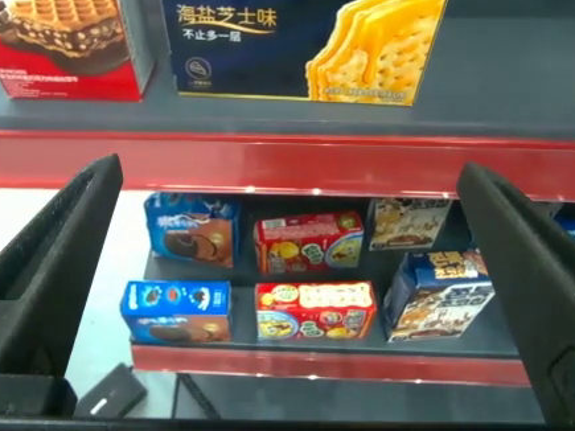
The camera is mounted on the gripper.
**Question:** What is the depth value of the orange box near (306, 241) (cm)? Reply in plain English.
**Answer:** From where the picture was taken, the orange box near (306, 241) is about 57.6 cm away.

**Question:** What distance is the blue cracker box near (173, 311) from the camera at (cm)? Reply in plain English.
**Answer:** The blue cracker box near (173, 311) has a depth from the camera of 51.7 cm.

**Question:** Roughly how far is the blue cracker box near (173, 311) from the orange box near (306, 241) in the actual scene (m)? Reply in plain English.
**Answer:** A straight line from the blue cracker box near (173, 311) to the orange box near (306, 241) would be 0.191 m long.

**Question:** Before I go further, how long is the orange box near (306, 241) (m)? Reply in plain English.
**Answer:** Based on the photo, the length of the orange box near (306, 241) is estimated at 0.142 m.

